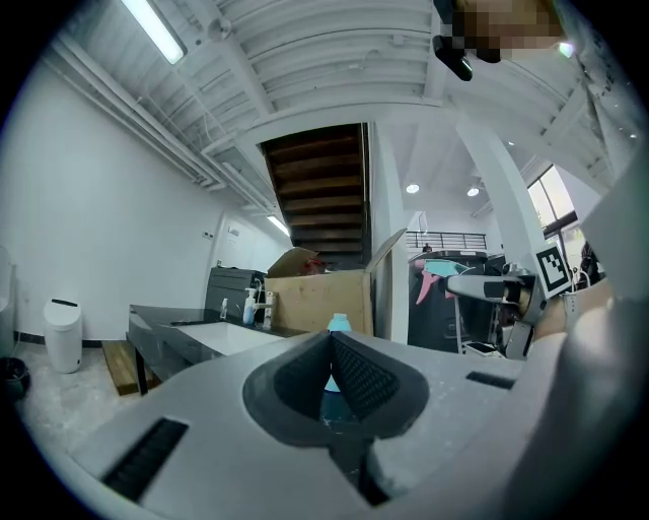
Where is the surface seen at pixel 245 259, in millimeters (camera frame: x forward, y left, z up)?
(3116, 1759, -27)

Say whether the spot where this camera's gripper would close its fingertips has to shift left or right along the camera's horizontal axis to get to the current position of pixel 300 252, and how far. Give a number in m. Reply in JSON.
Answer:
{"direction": "left", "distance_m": 0.156}

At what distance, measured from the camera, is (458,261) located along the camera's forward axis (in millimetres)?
830

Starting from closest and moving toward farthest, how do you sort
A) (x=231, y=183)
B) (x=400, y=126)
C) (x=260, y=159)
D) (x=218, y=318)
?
(x=218, y=318)
(x=400, y=126)
(x=260, y=159)
(x=231, y=183)

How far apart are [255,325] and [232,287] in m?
0.552

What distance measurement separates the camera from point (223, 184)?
6.511 ft

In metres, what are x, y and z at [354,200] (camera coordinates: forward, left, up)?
(1.979, -0.377, 0.781)

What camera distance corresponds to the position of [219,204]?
7.738 ft

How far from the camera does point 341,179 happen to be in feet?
6.061

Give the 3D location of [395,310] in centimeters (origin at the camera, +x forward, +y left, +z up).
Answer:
(78.9, -38.9, -29.1)

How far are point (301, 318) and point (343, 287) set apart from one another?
245 millimetres

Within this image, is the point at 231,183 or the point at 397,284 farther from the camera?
the point at 231,183

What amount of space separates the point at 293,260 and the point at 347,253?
6.095 feet

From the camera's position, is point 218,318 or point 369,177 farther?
point 369,177

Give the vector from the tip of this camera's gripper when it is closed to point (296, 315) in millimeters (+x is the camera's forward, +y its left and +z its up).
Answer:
(577, 148, -215)

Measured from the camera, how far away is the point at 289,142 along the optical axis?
1608 mm

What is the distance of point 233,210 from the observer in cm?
269.9

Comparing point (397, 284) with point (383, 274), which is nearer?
point (397, 284)

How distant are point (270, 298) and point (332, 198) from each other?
1.743 metres

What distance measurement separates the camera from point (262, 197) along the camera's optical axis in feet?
8.332

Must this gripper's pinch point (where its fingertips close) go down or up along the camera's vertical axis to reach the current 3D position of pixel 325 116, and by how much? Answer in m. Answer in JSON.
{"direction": "up", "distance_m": 1.423}

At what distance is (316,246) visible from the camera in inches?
103.92

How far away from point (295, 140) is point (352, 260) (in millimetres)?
1996

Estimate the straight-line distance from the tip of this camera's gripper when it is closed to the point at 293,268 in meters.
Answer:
0.895

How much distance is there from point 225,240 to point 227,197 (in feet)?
2.689

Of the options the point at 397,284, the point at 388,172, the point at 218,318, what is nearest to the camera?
the point at 218,318

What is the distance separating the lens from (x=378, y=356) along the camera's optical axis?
0.226ft
